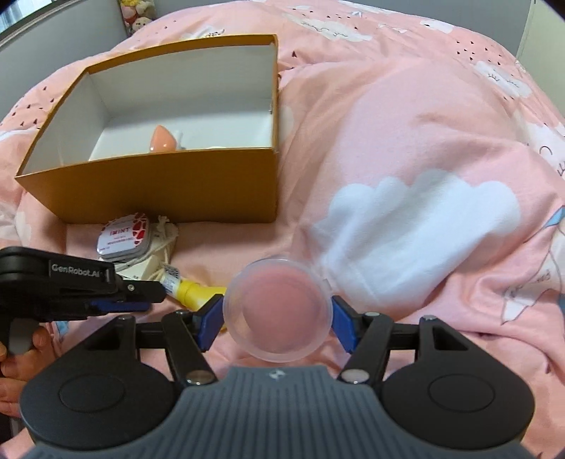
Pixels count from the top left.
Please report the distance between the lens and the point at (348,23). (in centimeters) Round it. Roughly 57 centimeters from the viewpoint.
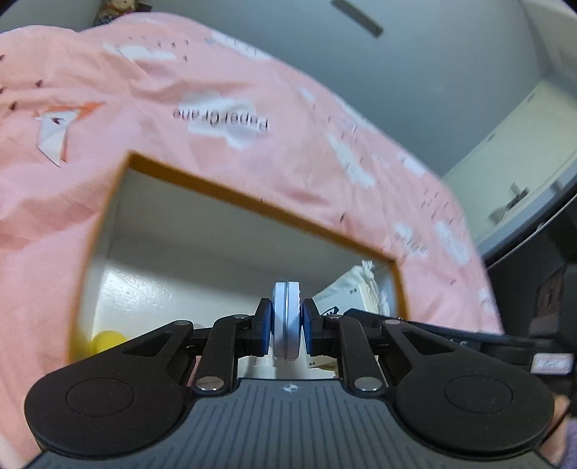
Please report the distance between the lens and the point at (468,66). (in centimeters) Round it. Roughly 149 centimeters from the viewpoint.
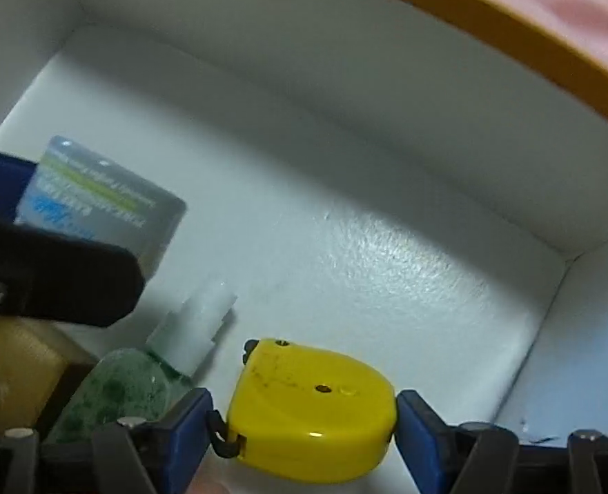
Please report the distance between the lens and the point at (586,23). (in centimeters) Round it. Roughly 25 centimeters from the viewpoint.
